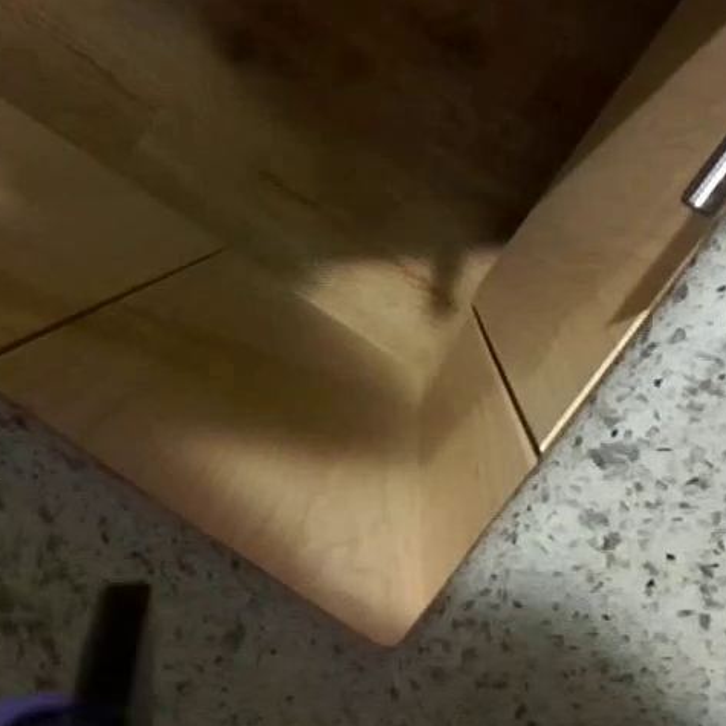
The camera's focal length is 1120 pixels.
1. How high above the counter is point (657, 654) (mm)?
It's 0 mm up.
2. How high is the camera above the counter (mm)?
The camera is at 317 mm.
